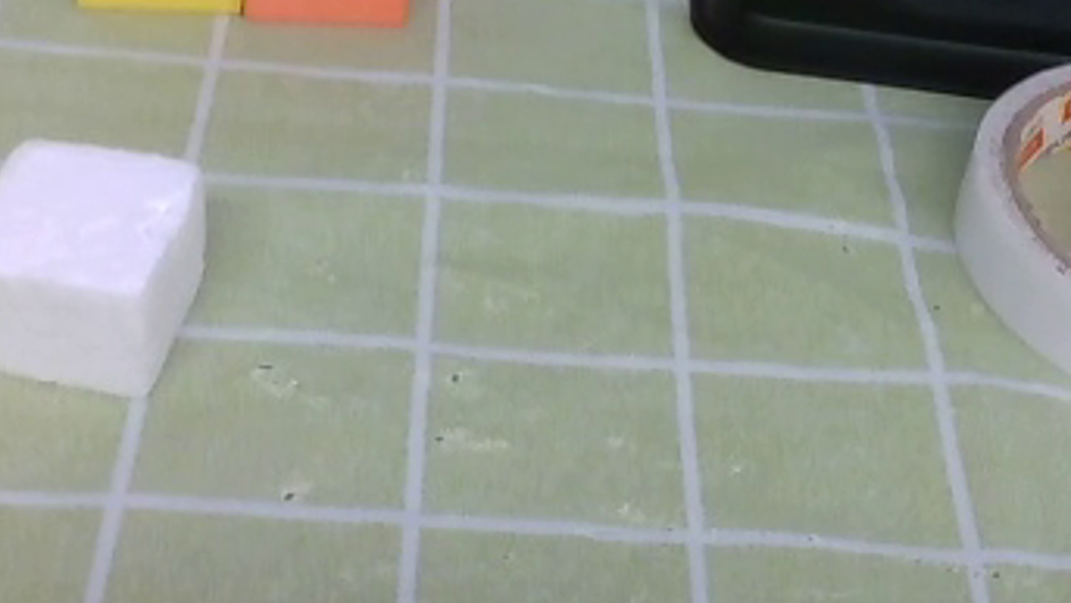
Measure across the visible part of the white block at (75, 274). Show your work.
Actual size: about 4.3 cm
Edges: (55, 384), (100, 147)
Apparent size = sqrt((100 - 55)^2 + (384 - 147)^2) = 241 px
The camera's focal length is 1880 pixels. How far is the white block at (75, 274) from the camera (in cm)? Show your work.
Distance = focal length * actual size / apparent size = 1880 * 4.3 / 241 = 33.5 cm
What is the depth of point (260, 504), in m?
0.315
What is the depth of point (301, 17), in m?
0.417
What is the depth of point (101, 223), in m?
0.324
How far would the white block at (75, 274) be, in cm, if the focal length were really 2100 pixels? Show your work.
Distance = focal length * actual size / apparent size = 2100 * 4.3 / 241 = 37.5 cm
